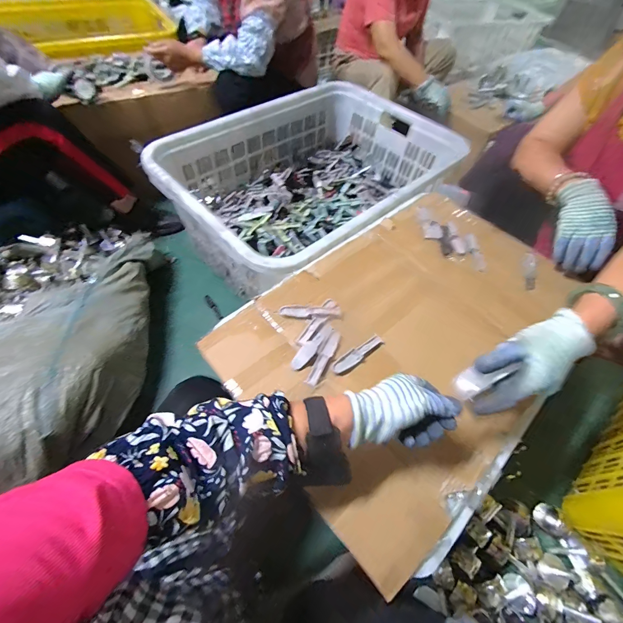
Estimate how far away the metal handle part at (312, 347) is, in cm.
49.4
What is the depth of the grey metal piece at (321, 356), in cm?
48.8
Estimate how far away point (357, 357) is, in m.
0.49
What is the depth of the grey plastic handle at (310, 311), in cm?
53.0
